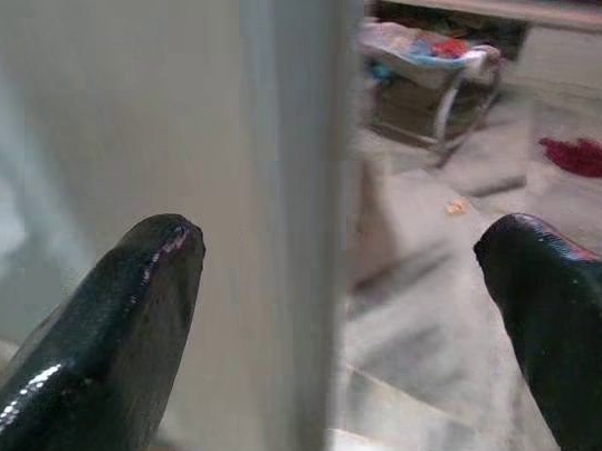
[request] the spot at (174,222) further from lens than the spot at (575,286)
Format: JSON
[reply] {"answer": true}
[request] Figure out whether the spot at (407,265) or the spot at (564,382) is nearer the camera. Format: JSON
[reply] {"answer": "spot at (564,382)"}
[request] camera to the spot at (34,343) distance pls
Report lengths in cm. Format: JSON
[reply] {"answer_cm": 6}
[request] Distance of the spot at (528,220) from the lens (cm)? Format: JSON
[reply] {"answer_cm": 9}
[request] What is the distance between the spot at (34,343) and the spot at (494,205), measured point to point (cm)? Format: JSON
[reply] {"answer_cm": 133}
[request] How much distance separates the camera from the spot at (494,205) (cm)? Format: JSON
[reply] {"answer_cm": 125}
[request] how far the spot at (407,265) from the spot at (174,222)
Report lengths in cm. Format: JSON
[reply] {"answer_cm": 104}
